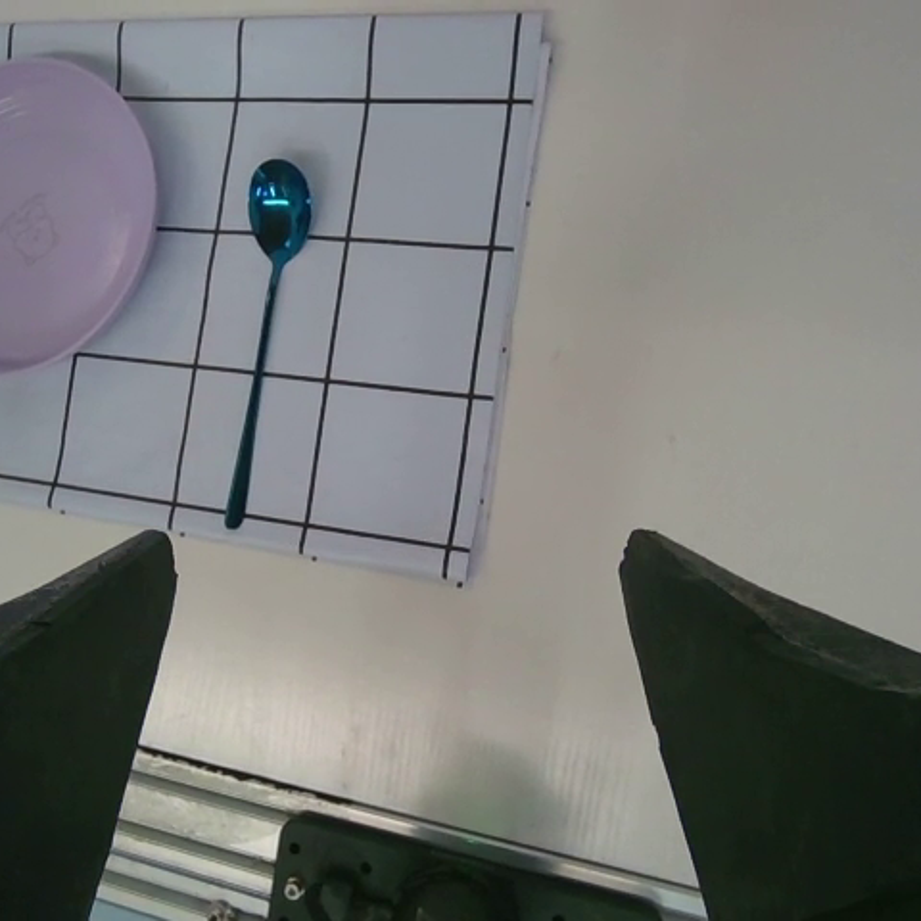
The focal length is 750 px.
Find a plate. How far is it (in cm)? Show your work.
Location: (18, 206)
Edges: (17, 62), (17, 369)
Size in pixels = 369 − 62 = 307 px
Actual size ≈ 19.3 cm
Depth = focal length × actual size ÷ size in pixels = 750 × 19.3 ÷ 307 = 47.1 cm
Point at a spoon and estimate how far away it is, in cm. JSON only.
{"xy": [281, 210], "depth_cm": 41.0}
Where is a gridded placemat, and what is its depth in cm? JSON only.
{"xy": [405, 116], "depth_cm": 42.4}
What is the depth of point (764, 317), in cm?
37.4
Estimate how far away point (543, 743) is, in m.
0.38
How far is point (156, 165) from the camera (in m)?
0.46
